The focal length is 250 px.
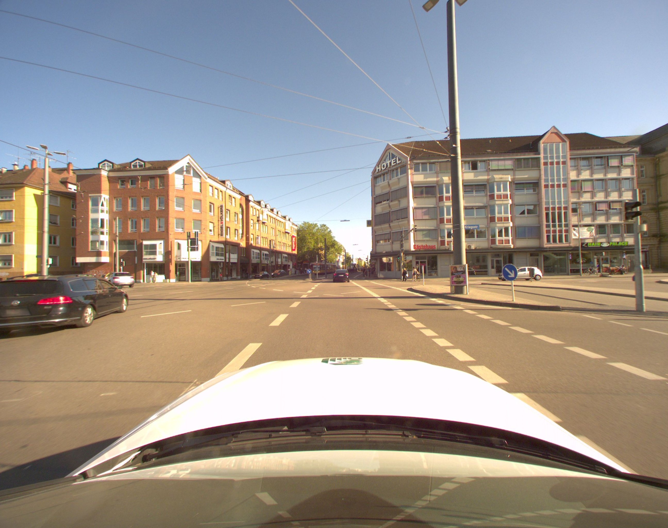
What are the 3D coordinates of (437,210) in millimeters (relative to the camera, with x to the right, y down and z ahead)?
(13436, -6975, 34079)

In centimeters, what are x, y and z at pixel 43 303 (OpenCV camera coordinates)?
(-667, 91, 566)

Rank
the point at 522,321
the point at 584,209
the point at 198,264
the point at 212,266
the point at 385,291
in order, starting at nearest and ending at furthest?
1. the point at 522,321
2. the point at 385,291
3. the point at 584,209
4. the point at 198,264
5. the point at 212,266

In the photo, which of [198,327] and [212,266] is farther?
[212,266]

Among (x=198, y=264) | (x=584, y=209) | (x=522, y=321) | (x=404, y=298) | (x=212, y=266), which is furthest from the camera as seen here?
(x=212, y=266)

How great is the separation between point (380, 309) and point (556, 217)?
39.6m

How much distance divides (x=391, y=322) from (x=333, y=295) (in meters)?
7.00

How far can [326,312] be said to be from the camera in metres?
8.19

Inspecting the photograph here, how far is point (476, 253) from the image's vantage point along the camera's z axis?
109ft

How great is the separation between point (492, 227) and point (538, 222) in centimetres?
609

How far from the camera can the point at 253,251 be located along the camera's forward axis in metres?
56.6

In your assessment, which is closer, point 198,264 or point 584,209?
point 584,209

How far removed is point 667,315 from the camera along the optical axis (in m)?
6.67

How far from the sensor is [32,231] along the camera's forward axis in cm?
3775

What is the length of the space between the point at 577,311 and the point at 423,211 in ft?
93.4

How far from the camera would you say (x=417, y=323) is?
20.8 feet

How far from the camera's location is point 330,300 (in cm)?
1137

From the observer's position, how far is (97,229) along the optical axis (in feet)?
122

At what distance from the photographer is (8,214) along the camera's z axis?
37.4 metres

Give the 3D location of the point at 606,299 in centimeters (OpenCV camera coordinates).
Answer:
(1017, 138, 949)

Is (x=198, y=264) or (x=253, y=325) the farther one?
(x=198, y=264)

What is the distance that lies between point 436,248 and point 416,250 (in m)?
2.47

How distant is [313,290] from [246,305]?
24.6 ft
